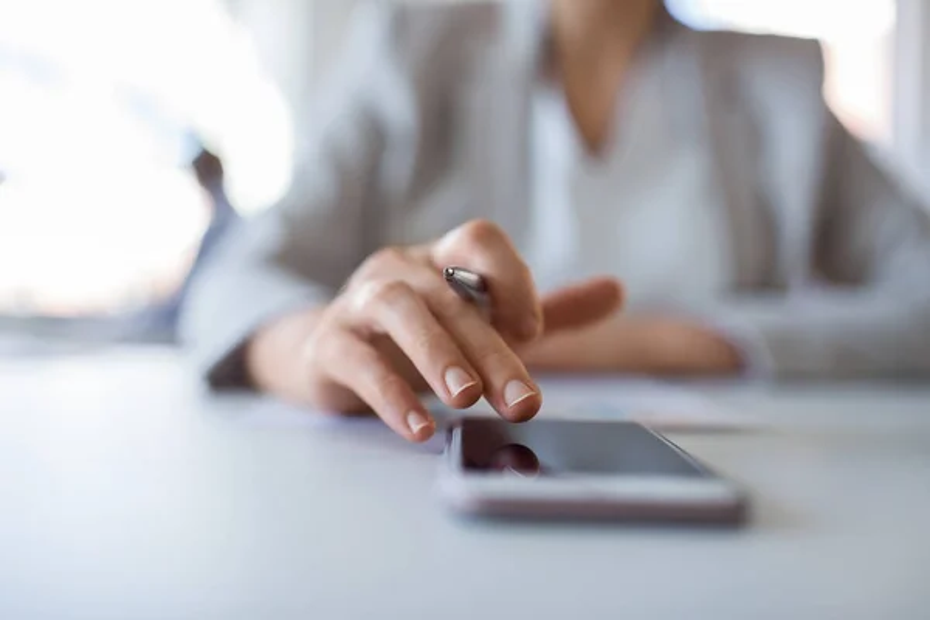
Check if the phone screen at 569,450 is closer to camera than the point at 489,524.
no
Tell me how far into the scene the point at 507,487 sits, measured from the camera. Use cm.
25 cm
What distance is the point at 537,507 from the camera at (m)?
0.25 m
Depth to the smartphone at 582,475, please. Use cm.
26 cm
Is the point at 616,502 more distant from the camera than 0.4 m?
no
